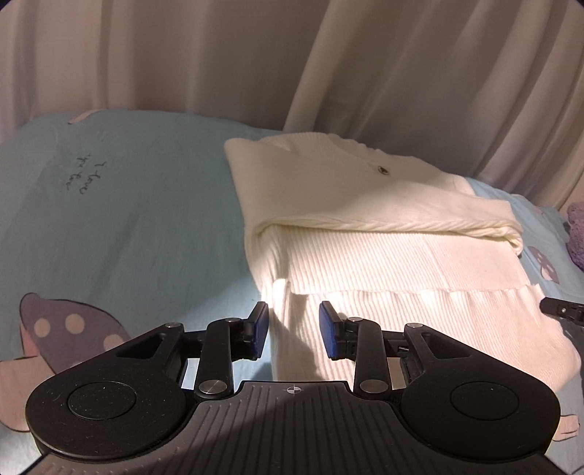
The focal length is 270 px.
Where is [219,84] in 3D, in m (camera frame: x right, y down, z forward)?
(-0.124, -0.267, 0.397)

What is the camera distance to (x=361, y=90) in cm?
41.2

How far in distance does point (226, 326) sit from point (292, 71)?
17.13 inches

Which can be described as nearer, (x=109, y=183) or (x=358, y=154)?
(x=109, y=183)

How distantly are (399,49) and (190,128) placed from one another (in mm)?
371

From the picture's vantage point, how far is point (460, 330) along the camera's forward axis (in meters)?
0.191

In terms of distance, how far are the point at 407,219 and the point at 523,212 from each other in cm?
39.7

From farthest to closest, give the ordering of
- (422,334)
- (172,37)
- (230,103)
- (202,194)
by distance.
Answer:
(230,103)
(172,37)
(202,194)
(422,334)

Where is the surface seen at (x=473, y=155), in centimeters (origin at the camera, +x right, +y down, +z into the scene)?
(43.4, -20.4, 52.1)

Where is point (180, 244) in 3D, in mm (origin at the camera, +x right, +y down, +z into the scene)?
(-94, 3, 214)

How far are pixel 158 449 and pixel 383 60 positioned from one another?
51.1 centimetres

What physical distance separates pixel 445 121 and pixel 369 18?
0.265 metres

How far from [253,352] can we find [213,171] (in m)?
0.247

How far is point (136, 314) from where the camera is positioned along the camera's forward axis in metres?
0.159

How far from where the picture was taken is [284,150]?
1.019 ft

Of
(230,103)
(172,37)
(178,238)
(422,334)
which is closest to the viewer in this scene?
(422,334)

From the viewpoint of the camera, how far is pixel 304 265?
21.0 cm

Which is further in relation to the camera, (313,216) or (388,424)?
(313,216)

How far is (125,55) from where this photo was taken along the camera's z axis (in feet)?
1.062

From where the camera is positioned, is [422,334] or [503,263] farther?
[503,263]

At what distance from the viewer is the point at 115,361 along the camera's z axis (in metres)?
0.061

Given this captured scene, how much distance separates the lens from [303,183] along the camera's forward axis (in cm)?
27.4

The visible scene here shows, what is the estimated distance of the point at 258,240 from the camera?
21.6 centimetres
